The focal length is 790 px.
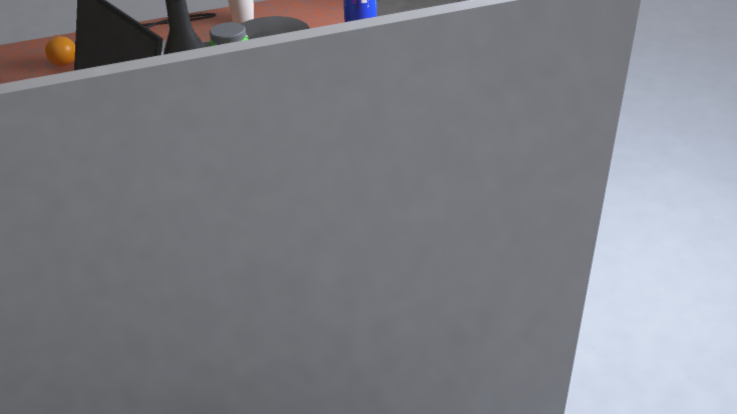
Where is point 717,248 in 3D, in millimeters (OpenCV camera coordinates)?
(994, 117, 2280)

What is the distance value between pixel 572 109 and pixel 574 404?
44.02 inches

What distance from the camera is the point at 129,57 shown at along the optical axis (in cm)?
131.5

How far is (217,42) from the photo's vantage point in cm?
136.4

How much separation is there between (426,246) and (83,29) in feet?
2.762

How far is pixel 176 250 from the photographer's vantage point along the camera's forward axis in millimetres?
846

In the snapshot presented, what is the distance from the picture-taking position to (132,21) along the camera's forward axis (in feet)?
4.230

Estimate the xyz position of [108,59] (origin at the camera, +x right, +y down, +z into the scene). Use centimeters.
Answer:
(-45.5, -25.8, 137.7)

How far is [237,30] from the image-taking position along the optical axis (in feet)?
4.504

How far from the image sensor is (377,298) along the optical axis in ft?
3.257

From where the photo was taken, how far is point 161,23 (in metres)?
1.744

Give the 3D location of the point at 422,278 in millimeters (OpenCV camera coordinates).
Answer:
(68, 90, 1000)

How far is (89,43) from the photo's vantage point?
4.681 feet

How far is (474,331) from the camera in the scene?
1095 millimetres
